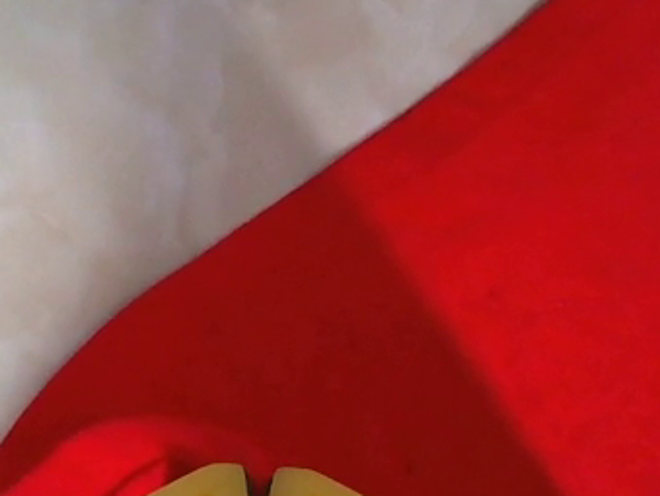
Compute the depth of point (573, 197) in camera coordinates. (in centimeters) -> 21.8 centimeters
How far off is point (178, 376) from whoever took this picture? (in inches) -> 7.0 inches
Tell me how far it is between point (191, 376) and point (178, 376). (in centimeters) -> 0.3 centimeters
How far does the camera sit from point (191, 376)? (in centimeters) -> 18.1 centimeters
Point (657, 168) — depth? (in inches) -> 9.0 inches
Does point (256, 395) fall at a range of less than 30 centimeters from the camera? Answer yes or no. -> yes
